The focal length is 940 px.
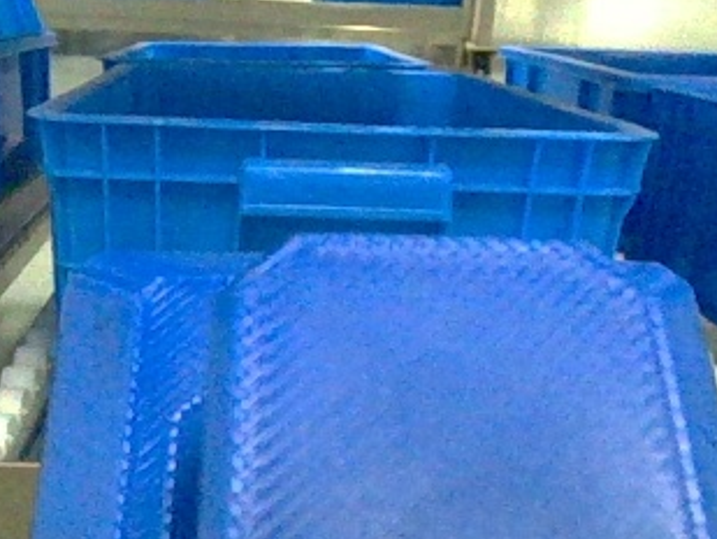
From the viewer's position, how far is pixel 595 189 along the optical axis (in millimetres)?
498

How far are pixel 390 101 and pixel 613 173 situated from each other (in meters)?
0.414

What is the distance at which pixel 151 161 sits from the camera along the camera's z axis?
18.16 inches

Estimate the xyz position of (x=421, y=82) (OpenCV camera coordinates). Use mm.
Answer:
(54, -167, 886)

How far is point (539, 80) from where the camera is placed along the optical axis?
3.849 feet

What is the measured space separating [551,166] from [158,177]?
7.68 inches

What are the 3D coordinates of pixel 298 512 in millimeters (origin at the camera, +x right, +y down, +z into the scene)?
(-4, 17, 64)

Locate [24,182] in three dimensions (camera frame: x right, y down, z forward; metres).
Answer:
(-0.399, -0.104, 1.102)

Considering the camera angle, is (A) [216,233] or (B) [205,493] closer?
(B) [205,493]

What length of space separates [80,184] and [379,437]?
42.4 cm

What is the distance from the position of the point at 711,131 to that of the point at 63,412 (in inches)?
29.90

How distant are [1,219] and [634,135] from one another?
0.602 meters

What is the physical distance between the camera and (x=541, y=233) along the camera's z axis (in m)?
0.503

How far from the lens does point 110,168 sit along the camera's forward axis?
0.461 m

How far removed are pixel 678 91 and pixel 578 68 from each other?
0.713 feet

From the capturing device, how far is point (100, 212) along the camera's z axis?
47.0 centimetres

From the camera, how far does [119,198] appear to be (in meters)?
0.467

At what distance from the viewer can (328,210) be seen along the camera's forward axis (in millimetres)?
466

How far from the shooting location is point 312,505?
6.5 cm
